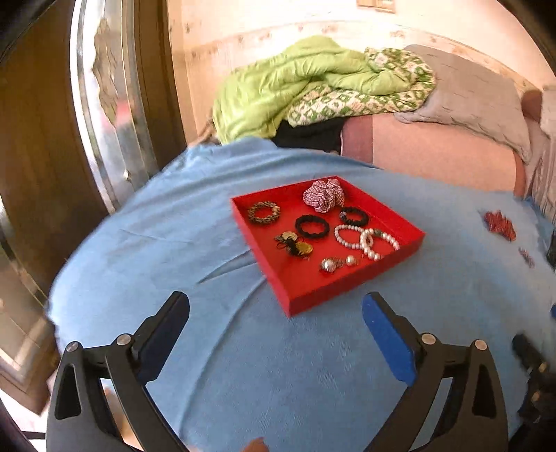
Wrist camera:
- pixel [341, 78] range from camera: 55.5 centimetres
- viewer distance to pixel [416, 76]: 43.5 centimetres
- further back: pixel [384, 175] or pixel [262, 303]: Pixel [384, 175]
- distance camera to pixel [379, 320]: 8.7 centimetres
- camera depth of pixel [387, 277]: 25.3 centimetres
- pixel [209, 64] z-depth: 83.0 centimetres
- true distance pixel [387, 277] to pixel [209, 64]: 121.6 centimetres
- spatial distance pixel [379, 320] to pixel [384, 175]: 55.5 centimetres
